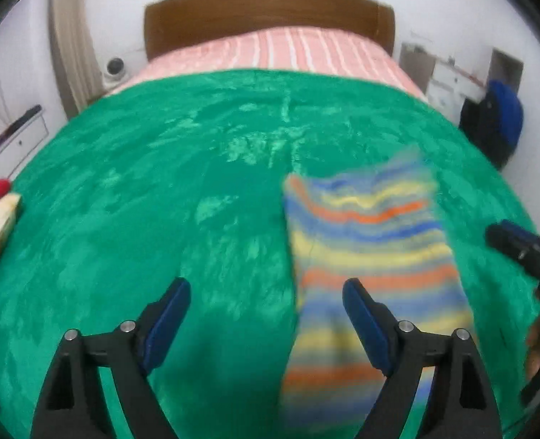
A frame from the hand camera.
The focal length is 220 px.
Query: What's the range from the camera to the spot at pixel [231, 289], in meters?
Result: 0.179
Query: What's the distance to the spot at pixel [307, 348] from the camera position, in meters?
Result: 0.142
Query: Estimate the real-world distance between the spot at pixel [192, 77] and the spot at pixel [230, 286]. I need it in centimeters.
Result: 81.2
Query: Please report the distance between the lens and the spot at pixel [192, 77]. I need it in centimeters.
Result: 66.9
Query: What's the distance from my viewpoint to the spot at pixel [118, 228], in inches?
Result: 8.4
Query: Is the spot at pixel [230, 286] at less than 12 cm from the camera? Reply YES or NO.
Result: NO
